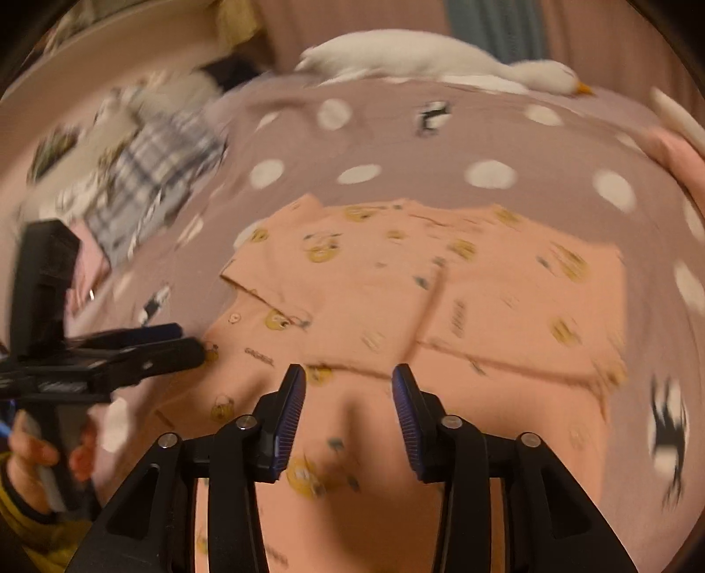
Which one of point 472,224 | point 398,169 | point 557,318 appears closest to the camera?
point 557,318

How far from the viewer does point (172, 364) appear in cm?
11.5

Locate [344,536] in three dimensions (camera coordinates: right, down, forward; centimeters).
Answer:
(-0.4, 13.2, 11.3)

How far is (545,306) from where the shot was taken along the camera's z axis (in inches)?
6.74

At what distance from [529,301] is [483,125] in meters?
0.325

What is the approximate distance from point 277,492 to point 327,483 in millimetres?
34

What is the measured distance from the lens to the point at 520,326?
16.9 cm

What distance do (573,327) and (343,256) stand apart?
215 mm

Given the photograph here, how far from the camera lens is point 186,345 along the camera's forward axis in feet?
0.402

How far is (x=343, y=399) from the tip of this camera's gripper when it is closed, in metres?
0.051

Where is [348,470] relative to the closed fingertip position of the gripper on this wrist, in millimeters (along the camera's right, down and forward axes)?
(-3, 63, 12)

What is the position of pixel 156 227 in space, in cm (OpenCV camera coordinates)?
(-46.9, -18.3, 51.4)

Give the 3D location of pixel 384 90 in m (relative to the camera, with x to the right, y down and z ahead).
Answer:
(0.065, -0.420, 0.413)

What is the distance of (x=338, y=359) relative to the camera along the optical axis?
0.634 feet

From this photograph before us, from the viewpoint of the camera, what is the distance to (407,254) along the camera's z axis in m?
0.244

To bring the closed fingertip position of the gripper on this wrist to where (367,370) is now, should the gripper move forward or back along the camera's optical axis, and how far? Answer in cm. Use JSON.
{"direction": "forward", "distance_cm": 5.3}

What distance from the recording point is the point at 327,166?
0.425 meters

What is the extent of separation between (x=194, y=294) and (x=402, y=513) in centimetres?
31.5

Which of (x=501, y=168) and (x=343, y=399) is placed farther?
(x=501, y=168)

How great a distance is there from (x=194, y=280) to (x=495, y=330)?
34.6cm

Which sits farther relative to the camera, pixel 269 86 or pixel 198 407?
pixel 269 86

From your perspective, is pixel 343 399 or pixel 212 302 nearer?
pixel 343 399

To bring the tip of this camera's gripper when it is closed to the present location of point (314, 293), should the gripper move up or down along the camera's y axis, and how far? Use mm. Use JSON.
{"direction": "up", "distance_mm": 45}

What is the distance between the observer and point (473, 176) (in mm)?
311

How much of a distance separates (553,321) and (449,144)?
0.322 metres

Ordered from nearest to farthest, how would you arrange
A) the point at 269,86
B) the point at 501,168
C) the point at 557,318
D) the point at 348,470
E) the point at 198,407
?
1. the point at 348,470
2. the point at 557,318
3. the point at 198,407
4. the point at 501,168
5. the point at 269,86

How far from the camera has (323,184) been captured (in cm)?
39.4
